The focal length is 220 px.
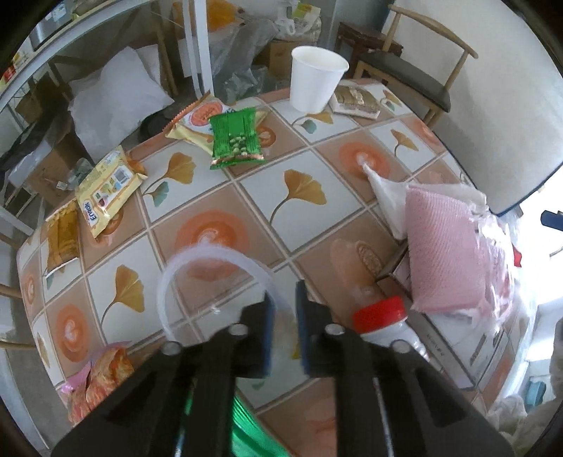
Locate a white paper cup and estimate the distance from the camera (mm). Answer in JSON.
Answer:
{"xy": [315, 79], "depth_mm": 202}

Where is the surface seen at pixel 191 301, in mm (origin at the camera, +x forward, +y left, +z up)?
(161, 73, -53)

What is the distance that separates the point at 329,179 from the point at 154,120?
1.13 m

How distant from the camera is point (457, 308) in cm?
12.8

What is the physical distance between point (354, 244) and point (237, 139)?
14.8 cm

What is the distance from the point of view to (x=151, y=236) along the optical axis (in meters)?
0.18

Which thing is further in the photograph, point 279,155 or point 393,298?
point 279,155

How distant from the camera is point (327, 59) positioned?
8.03 inches

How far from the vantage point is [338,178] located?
0.720ft

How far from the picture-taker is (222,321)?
157mm

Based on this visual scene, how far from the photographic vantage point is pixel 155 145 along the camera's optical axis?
0.22 m

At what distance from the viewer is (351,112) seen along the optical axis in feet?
0.85

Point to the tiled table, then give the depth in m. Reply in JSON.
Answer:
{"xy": [299, 218], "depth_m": 0.197}

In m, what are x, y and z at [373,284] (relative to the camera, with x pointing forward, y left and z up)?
(0.177, -0.082, -0.043)

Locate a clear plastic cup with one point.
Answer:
(211, 267)

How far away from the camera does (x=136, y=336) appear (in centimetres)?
14.2

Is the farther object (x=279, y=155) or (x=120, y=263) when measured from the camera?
(x=279, y=155)

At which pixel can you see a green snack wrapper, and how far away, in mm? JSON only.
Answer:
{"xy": [236, 137], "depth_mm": 190}

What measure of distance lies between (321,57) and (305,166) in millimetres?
158

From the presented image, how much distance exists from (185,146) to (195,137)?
25 mm
